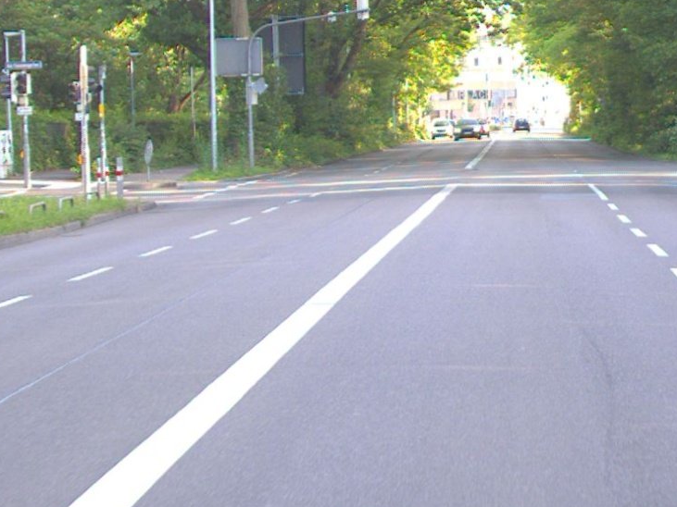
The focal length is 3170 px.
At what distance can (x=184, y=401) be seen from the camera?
16816mm

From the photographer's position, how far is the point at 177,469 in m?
13.6

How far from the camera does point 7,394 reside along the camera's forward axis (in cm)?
1780

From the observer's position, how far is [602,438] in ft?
48.7

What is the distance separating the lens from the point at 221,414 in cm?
1604
